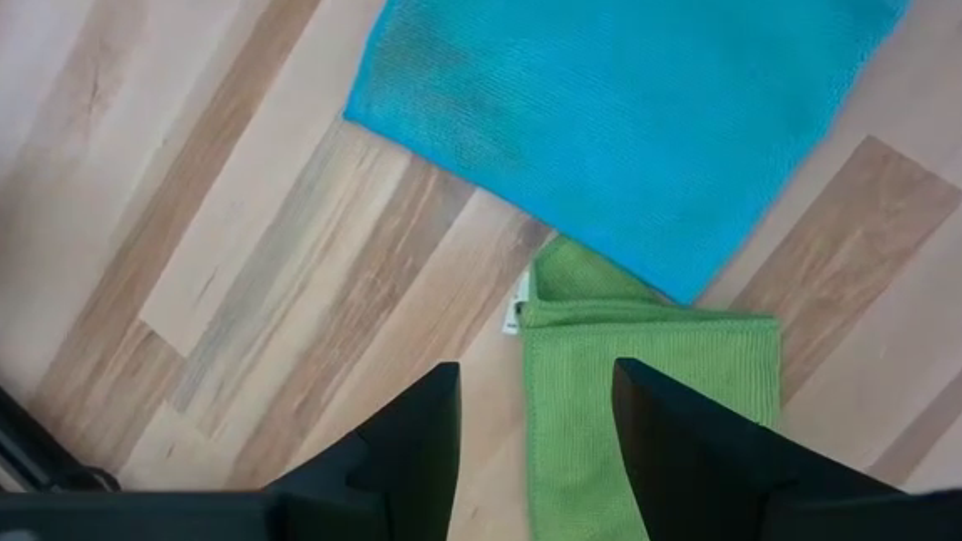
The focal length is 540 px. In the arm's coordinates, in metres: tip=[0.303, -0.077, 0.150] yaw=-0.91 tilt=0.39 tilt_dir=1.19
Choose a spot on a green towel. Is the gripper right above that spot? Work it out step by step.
Green towel: pixel (596, 319)
Spot straight below the gripper: (570, 328)
Error right in the image ≈ 0.012 m
Error up in the image ≈ 0.004 m
Image right, in the arm's axes = (cos(yaw), sin(yaw)) = (cos(-0.91), sin(-0.91)) = (0.614, -0.790)
Image up, in the arm's axes = (-sin(yaw), cos(yaw)) = (0.790, 0.614)
Move = error right × image right + error up × image up = 0.012 × (0.614, -0.790) + 0.004 × (0.790, 0.614) = (0.011, -0.007) m
New position = tip + move = (0.303, -0.077) + (0.011, -0.007) = (0.314, -0.084) m
Length of the move = √(0.011² + (-0.007)²) = 0.013 m
Lined up (within 0.02 m)? 0.013 < 0.02, so yes
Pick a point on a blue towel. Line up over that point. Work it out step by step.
Blue towel: pixel (624, 101)
Spot straight below the gripper: (570, 328)
Error right in the image ≈ 0.025 m
Error up in the image ≈ 0.104 m
Image right, in the arm's axes = (cos(yaw), sin(yaw)) = (cos(-0.91), sin(-0.91)) = (0.614, -0.790)
Image up, in the arm's axes = (-sin(yaw), cos(yaw)) = (0.790, 0.614)
Move = error right × image right + error up × image up = 0.025 × (0.614, -0.790) + 0.104 × (0.790, 0.614) = (0.098, 0.044) m
New position = tip + move = (0.303, -0.077) + (0.098, 0.044) = (0.401, -0.033) m
Length of the move = √(0.098² + 0.044²) = 0.107 m
Lined up to begin with (within 0.02 m)? 0.107 ≥ 0.02, so no
